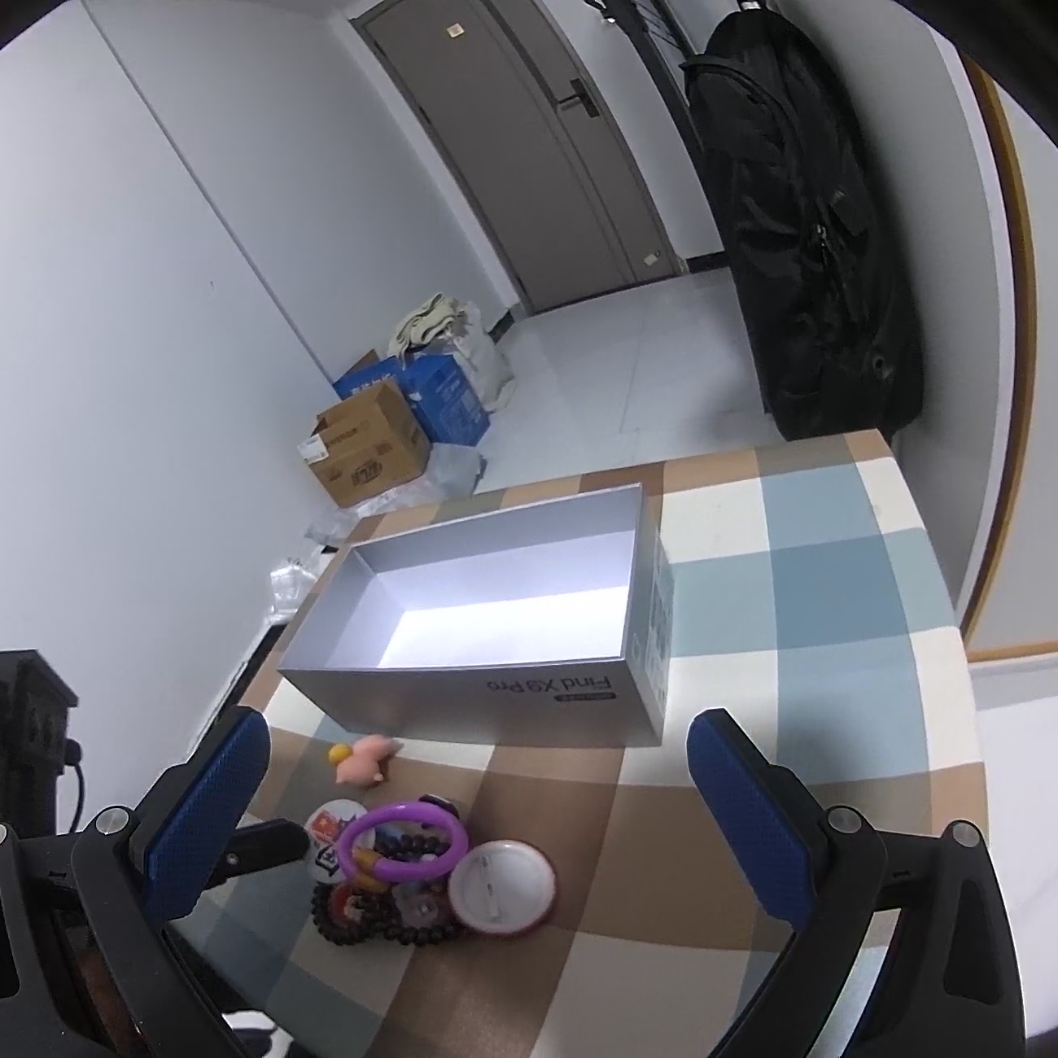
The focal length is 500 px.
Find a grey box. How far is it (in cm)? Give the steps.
Pixel: (523, 626)
Endpoints: (476, 515), (476, 741)
Span in the image = 741 - 515 = 226 px
True span ≈ 11.4 cm
Distance from the camera = focal length × true span / span in the image = 500 × 11.4 / 226 = 25.2 cm
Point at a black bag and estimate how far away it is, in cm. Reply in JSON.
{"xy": [831, 336], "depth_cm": 31.4}
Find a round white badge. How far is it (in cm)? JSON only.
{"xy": [505, 883], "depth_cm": 16.4}
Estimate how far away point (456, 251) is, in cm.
203.8
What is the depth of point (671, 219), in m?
1.78
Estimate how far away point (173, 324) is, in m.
0.93
